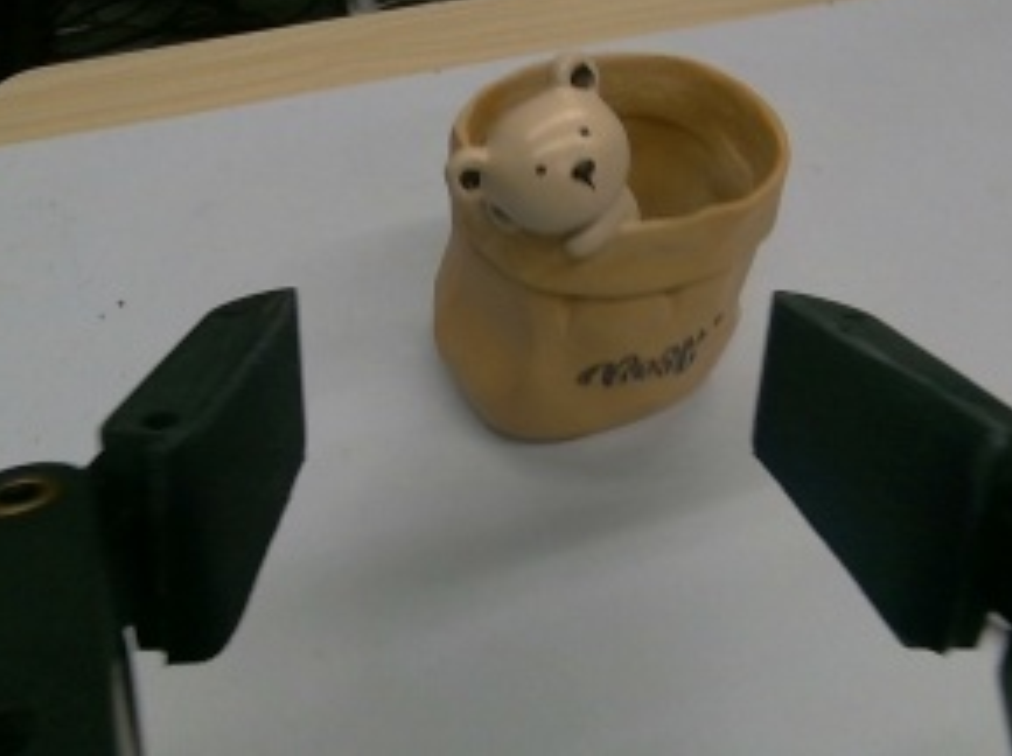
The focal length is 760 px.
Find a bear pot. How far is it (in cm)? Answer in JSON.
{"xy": [614, 246], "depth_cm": 17.1}
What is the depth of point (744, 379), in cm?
22.6
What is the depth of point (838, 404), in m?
0.091
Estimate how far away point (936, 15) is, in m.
0.364
